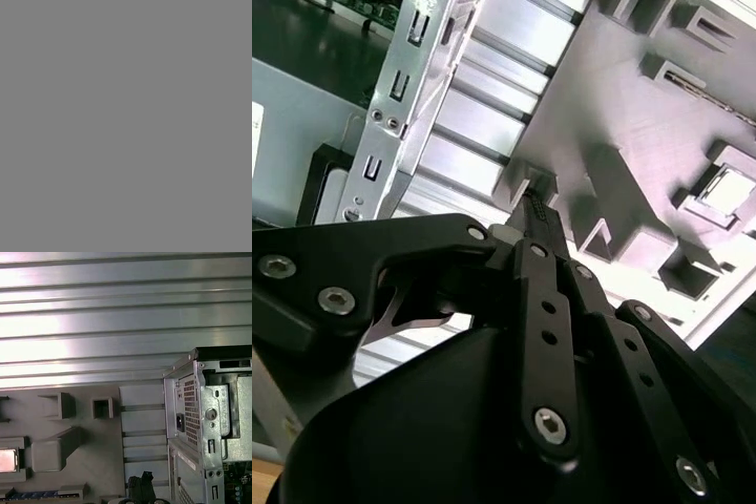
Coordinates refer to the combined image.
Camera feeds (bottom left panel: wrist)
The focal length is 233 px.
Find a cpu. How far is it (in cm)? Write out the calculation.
Location: (6, 460)
Opposite edges: (6, 449), (6, 472)
Apparent size = 472 - 449 = 23 px
Real size ~ 3.4 cm
Depth = focal length * real size / apparent size = 233 * 3.4 / 23 = 34.4 cm
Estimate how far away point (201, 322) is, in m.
0.370
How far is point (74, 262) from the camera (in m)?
0.371
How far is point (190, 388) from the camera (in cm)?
27.2
